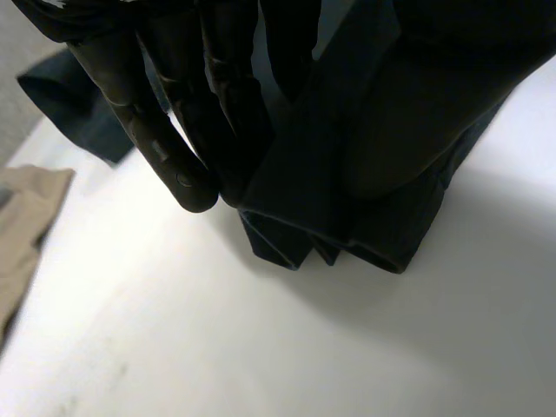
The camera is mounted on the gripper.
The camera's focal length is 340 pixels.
Relative to the camera, point (23, 218) sits at a depth of 32.0 cm.
The distance between the lens and point (455, 186) is 13.7 cm.
Judging by eye, point (241, 238) is 18.5 cm from the camera.
The range from the camera to point (24, 133) is 59.2 cm.
The distance from the camera to point (10, 91) minus the distance to point (59, 188) comes out to 23.1 cm.
The distance from point (59, 188) to point (241, 238) is 24.6 cm.
Looking through the camera, point (1, 281) is about 28.6 cm away.
